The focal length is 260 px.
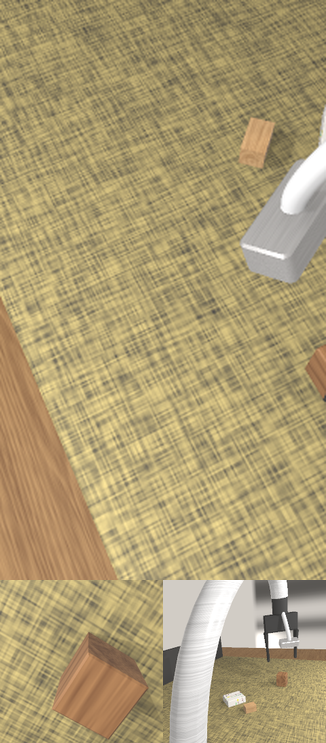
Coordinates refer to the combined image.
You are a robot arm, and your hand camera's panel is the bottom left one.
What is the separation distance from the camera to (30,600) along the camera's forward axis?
18.0 centimetres

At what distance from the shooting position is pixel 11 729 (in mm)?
213

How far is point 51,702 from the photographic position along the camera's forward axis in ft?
0.669

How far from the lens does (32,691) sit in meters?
0.201

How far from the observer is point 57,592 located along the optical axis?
178 millimetres

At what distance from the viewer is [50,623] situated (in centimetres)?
18.4

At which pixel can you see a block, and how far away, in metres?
(99,687), 0.141 metres
